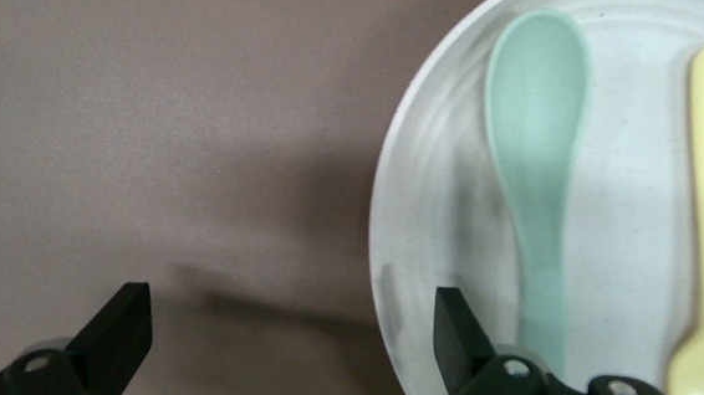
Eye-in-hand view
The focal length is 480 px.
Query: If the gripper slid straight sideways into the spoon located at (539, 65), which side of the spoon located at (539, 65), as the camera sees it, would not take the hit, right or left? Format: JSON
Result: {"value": "right"}
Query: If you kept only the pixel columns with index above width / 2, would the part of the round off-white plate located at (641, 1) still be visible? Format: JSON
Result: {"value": "yes"}
